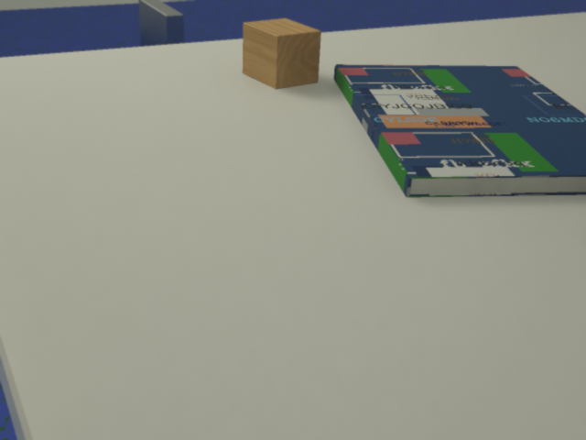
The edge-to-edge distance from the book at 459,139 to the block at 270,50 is 15 mm.
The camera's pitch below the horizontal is 27°.
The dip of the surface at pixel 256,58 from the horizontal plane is 90°.
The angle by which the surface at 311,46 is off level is 90°.
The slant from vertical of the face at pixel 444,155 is 90°.
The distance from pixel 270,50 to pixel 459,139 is 184 mm.
